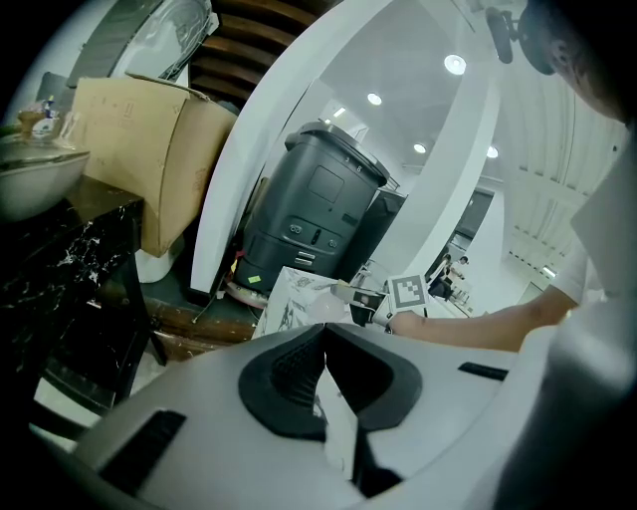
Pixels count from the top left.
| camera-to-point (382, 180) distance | 74.8 cm |
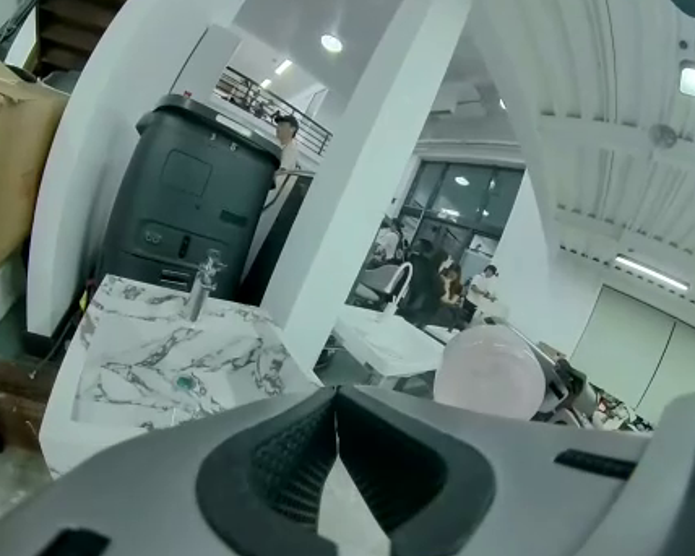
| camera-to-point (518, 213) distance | 481.3 cm |
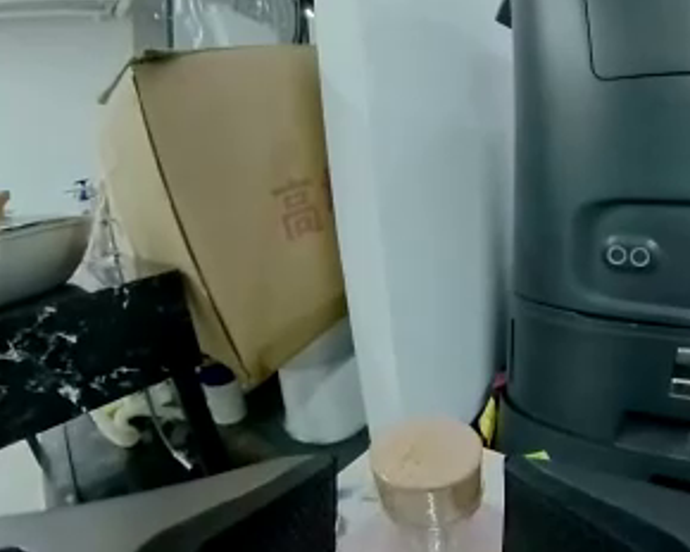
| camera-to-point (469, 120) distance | 60.9 cm |
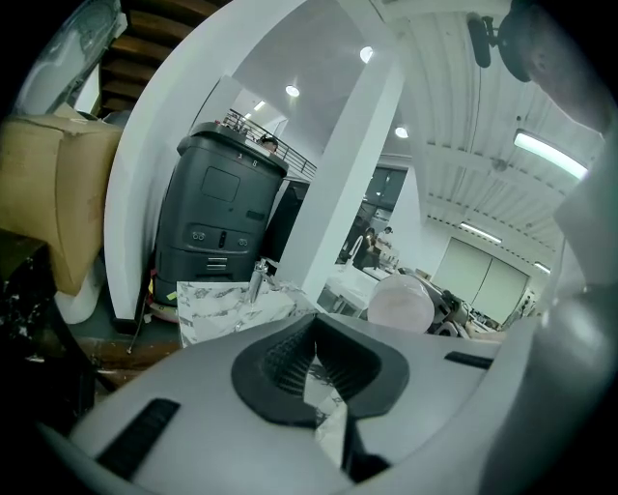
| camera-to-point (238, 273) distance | 80.8 cm |
